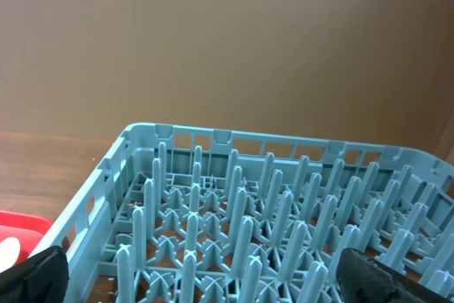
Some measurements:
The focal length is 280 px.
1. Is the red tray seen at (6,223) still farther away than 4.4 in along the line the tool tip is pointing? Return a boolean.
true
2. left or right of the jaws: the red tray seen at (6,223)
left
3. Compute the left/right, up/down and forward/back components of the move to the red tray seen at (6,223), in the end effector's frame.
left: 9.8 in, down: 6.0 in, forward: 8.4 in
